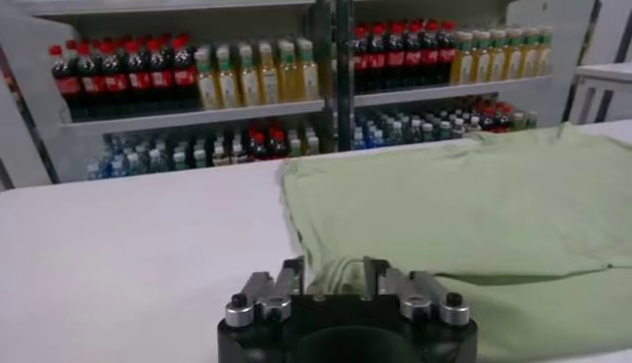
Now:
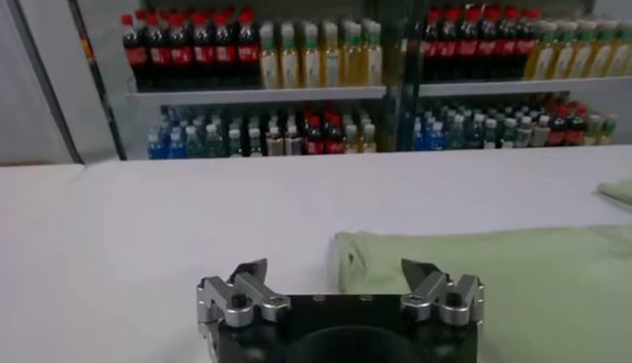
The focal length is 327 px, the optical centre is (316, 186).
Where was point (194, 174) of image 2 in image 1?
[105, 193]
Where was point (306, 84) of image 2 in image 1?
[246, 102]
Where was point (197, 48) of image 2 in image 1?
[131, 75]
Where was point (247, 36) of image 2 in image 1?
[182, 60]
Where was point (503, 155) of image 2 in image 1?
[407, 150]
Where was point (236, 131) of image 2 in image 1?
[181, 154]
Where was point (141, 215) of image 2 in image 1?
[40, 237]
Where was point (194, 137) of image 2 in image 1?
[137, 164]
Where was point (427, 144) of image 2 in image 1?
hidden
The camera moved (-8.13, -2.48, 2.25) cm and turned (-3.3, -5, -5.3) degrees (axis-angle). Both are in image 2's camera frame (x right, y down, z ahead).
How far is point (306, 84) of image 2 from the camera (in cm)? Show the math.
In image 1: (246, 102)
Lens distortion: small
Corrected for the turn = (246, 102) rotated by (3.3, 5, 5.3) degrees = (283, 78)
Disparity in x = 283 - 306 = -23 px
Pixels from centre = 283 - 316 = -33 px
Depth = (focal length * move right - pixels from centre * move ahead) / disparity = (327 * (-8.13) - (-33) * 2.25) / (-23) = (-2658.51 - (-74.25)) / (-23) = -2584.26 / (-23) = 112.4 cm
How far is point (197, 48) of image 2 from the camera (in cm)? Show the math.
In image 1: (131, 75)
Lens distortion: small
Corrected for the turn = (131, 75) rotated by (3.3, 5, 5.3) degrees = (175, 44)
Disparity in x = 175 - 197 = -22 px
Pixels from centre = 175 - 316 = -141 px
Depth = (focal length * move right - pixels from centre * move ahead) / disparity = (327 * (-8.13) - (-141) * 2.25) / (-22) = (-2658.51 - (-317.25)) / (-22) = -2341.26 / (-22) = 106.4 cm
